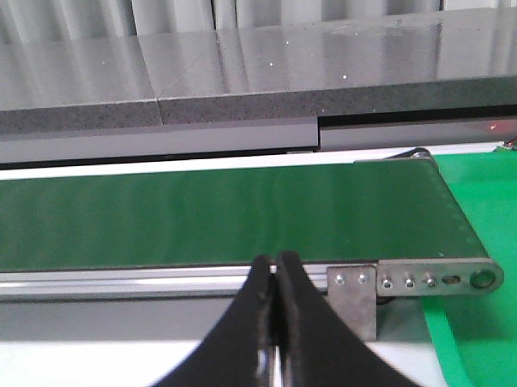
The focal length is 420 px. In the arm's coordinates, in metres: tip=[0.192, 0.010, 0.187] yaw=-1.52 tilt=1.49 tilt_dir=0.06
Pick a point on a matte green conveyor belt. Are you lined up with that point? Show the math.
Matte green conveyor belt: pixel (490, 339)
Spot straight below the gripper: below the image
Error right in the image ≈ 0.140 m
Error up in the image ≈ 0.134 m
Image right, in the arm's axes = (cos(yaw), sin(yaw)) = (cos(-1.52), sin(-1.52)) = (0.051, -0.999)
Image up, in the arm's axes = (-sin(yaw), cos(yaw)) = (0.999, 0.051)
Move = error right · image right + error up · image up = 0.140 · (0.051, -0.999) + 0.134 · (0.999, 0.051) = (0.141, -0.133) m
Goal = tip + move = (0.192, 0.010) + (0.141, -0.133) = (0.333, -0.123) m
Distance to move = √(0.141² + (-0.133)²) = 0.194 m
Lined up (within 0.02 m)? 0.194 ≥ 0.02, so no
